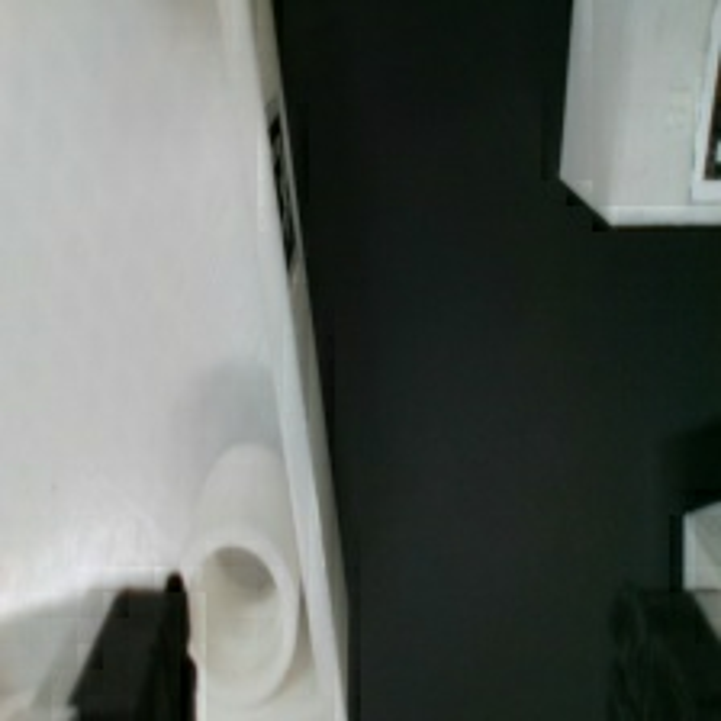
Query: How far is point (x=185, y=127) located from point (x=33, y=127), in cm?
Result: 4.0 cm
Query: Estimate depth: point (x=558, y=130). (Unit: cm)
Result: 14.2 cm
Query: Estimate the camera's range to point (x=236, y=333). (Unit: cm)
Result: 14.9 cm
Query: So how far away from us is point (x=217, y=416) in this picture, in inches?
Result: 6.1 in
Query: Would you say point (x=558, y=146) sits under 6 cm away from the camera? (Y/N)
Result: N
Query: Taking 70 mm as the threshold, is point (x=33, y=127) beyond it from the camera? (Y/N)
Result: Y
